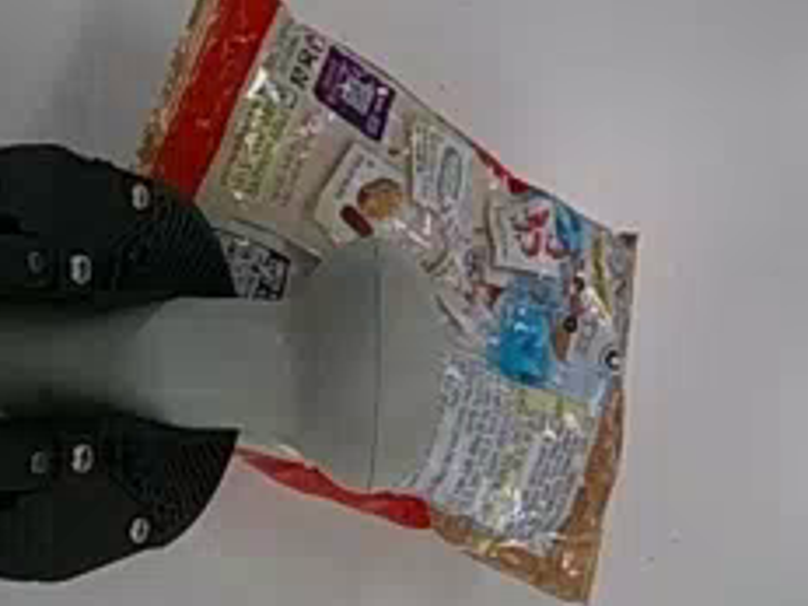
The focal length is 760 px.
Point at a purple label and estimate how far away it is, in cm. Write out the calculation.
Pixel: (351, 89)
Edges: (322, 68), (386, 116)
Span in pixels = √((386 − 322)² + (116 − 68)²) = 80 px
Physical span ≈ 2.7 cm
Depth = focal length × physical span ÷ span in pixels = 760 × 2.7 ÷ 80 = 25.6 cm
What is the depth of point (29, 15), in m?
0.251
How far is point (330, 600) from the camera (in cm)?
28.1
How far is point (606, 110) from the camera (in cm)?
41.9
